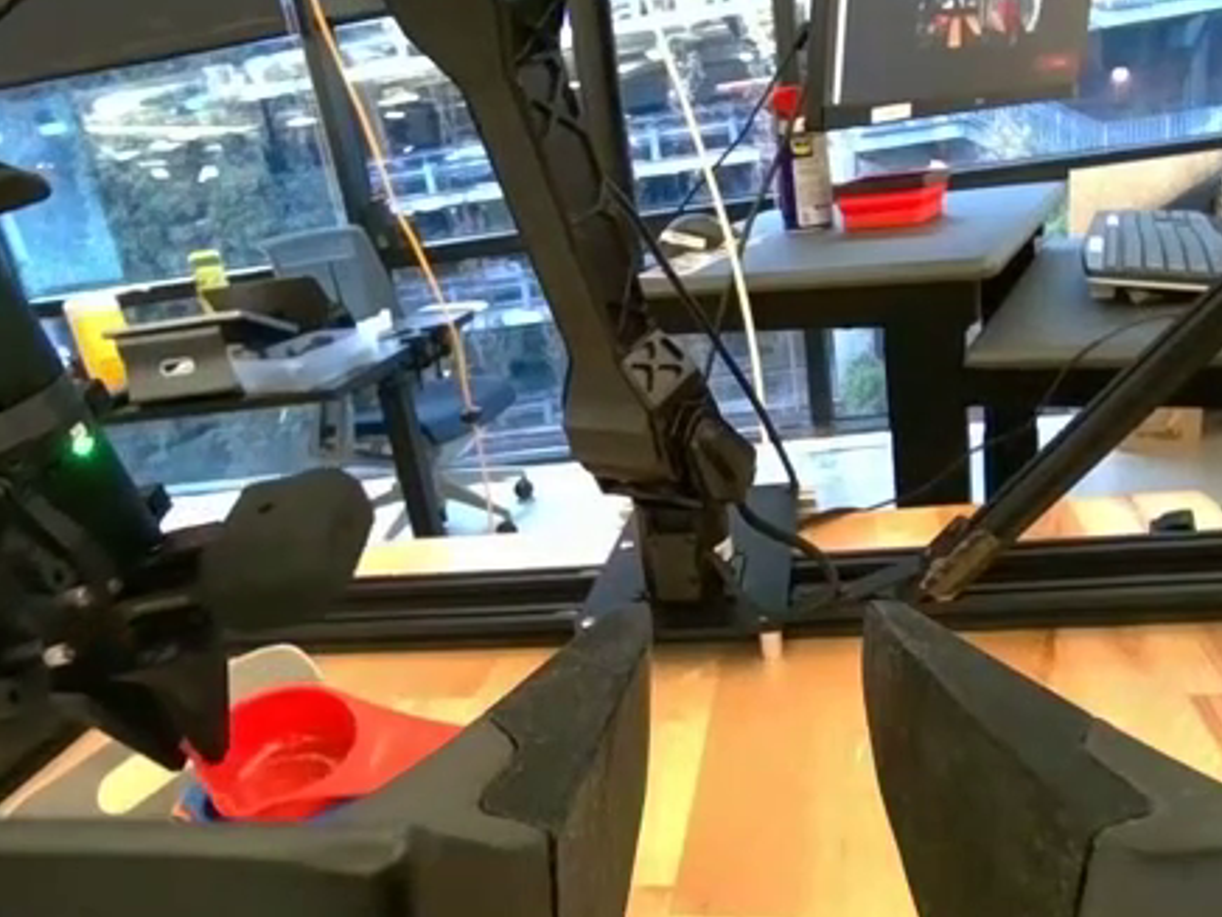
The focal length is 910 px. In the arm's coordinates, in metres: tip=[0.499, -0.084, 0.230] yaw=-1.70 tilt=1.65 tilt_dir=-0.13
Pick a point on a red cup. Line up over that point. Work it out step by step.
Red cup: at (320, 750)
Going straight down, the gripper lands: below the image
Error right in the image ≈ -0.176 m
Error up in the image ≈ 0.237 m
Image right, in the arm's axes = (cos(yaw), sin(yaw)) = (cos(-1.70), sin(-1.70)) = (-0.129, -0.992)
Image up, in the arm's axes = (-sin(yaw), cos(yaw)) = (0.992, -0.129)
Move = error right × image right + error up × image up = -0.176 × (-0.129, -0.992) + 0.237 × (0.992, -0.129) = (0.258, 0.144) m
Goal = tip + move = (0.499, -0.084) + (0.258, 0.144) = (0.757, 0.060) m
Distance to move = √(0.258² + 0.144²) = 0.295 m
Already lined up (within 0.02 m)? 0.295 ≥ 0.02, so no
